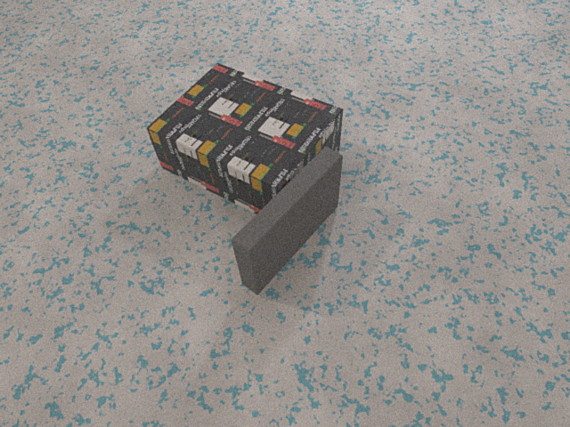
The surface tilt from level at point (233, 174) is 90 degrees.
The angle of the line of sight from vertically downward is 36 degrees.
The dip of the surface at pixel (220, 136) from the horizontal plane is 0 degrees.
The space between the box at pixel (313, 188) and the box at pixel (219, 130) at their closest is 0.3 inches.
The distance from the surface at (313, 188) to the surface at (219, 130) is 4.3 inches.
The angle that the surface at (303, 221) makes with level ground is 90 degrees.
